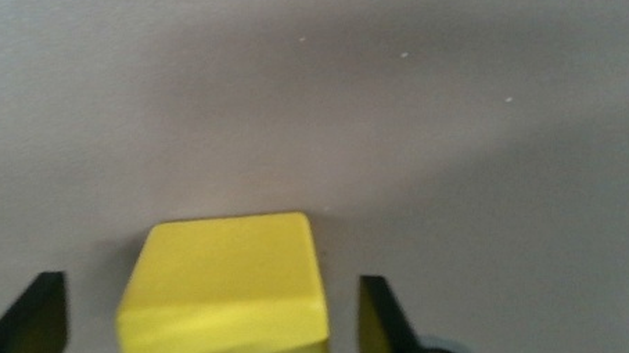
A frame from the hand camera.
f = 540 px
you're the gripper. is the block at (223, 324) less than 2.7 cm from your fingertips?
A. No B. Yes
A
